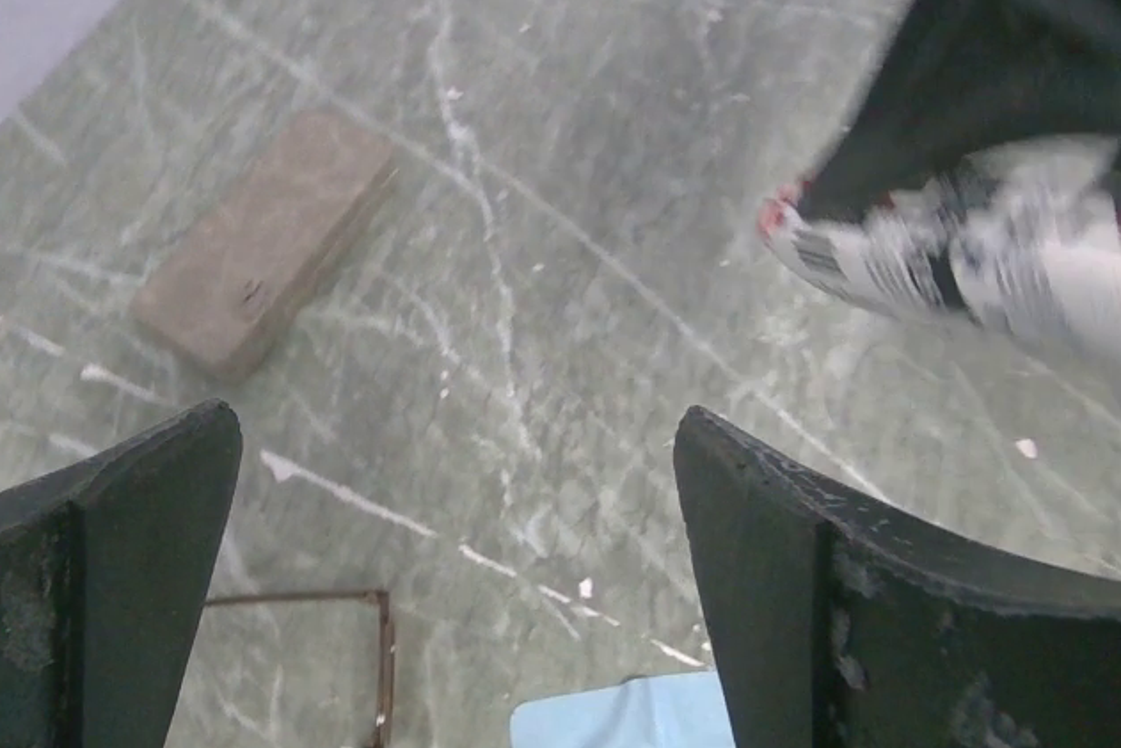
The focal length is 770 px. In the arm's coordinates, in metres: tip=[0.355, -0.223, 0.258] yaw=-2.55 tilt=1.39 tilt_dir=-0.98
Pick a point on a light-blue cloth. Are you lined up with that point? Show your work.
Light-blue cloth: pixel (659, 713)
Spot straight below the gripper: (469, 612)
Offset right in the image ≈ 0.086 m
Offset up in the image ≈ -0.042 m
Image right, in the arm's axes = (cos(yaw), sin(yaw)) = (cos(-2.55), sin(-2.55)) = (-0.830, -0.558)
Image up, in the arm's axes = (-sin(yaw), cos(yaw)) = (0.558, -0.830)
Move = offset right · image right + offset up · image up = 0.086 · (-0.830, -0.558) + (-0.042) · (0.558, -0.830) = (-0.095, -0.013) m
Goal = tip + move = (0.355, -0.223) + (-0.095, -0.013) = (0.260, -0.236) m
Length of the move = √((-0.095)² + (-0.013)²) = 0.096 m
Lined up (within 0.02 m)? 0.096 ≥ 0.02, so no
